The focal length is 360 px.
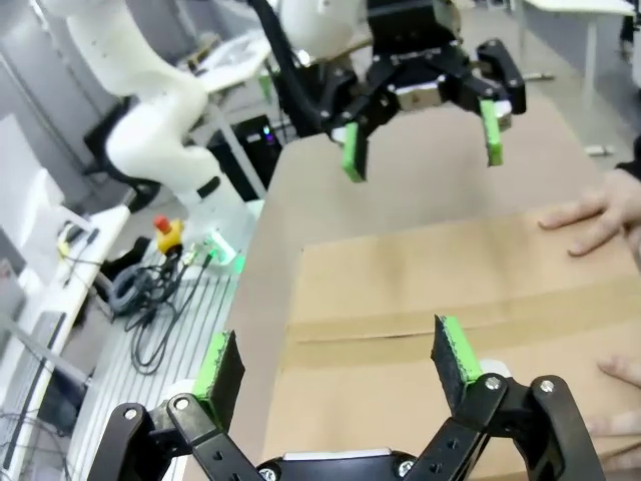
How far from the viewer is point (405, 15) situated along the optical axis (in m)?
0.224

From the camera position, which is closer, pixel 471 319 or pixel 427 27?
pixel 427 27

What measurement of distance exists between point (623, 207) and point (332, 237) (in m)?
0.407

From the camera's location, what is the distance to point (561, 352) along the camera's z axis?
0.785 feet

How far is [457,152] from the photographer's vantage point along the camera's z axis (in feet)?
1.955

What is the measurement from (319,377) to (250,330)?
0.219m

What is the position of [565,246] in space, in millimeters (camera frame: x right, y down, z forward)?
(234, -2, 296)

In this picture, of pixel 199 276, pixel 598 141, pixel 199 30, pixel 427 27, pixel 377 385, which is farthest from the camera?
pixel 199 30

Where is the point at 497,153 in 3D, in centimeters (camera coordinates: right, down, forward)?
(10.5, -5.6, 19.5)

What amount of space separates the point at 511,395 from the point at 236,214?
2.415 feet

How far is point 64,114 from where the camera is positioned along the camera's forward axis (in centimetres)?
228.4

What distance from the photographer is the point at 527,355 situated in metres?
0.251

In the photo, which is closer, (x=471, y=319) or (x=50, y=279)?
(x=471, y=319)

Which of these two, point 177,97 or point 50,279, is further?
point 50,279

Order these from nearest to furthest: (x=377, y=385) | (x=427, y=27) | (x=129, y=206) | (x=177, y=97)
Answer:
1. (x=427, y=27)
2. (x=377, y=385)
3. (x=177, y=97)
4. (x=129, y=206)

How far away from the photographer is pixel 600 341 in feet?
0.750

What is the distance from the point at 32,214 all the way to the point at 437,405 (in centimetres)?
104.1

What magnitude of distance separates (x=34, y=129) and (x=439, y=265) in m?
2.922

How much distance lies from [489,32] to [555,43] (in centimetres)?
62.1

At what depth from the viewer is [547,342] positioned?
0.820 ft

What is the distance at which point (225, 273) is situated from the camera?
0.776 metres

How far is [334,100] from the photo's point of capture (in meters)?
0.263

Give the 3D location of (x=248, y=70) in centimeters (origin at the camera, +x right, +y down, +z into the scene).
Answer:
(-34.1, -84.5, 158.0)
